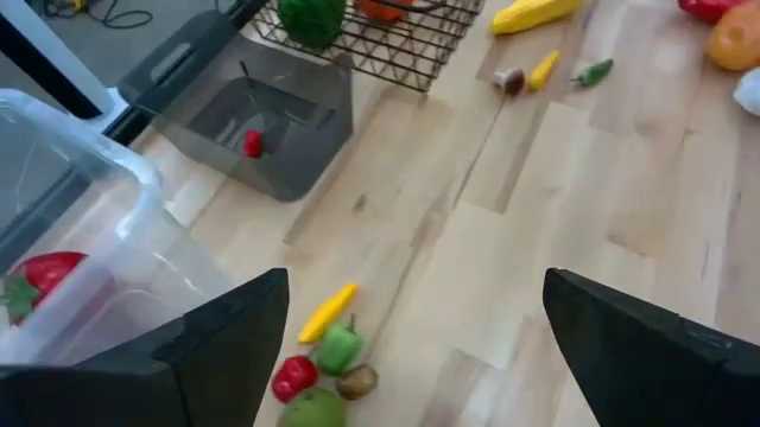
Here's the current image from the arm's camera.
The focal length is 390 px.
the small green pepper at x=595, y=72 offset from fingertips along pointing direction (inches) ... 13.6
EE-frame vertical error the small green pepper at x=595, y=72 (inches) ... up 2.4
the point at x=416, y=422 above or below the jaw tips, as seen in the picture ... below
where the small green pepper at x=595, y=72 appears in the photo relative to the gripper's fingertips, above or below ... above
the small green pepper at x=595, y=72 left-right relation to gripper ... right
